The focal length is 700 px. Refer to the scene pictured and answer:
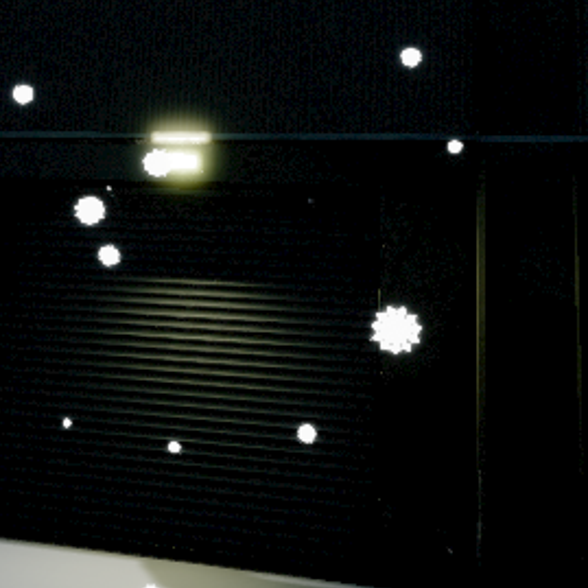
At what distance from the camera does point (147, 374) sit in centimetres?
868

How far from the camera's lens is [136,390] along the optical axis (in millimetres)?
8664

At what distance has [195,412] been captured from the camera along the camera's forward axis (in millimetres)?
8641

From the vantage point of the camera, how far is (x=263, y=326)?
8.68 meters

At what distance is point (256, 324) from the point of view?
28.5 feet

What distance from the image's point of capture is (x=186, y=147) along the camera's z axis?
847cm

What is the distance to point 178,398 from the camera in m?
8.66

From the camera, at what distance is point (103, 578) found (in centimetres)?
730
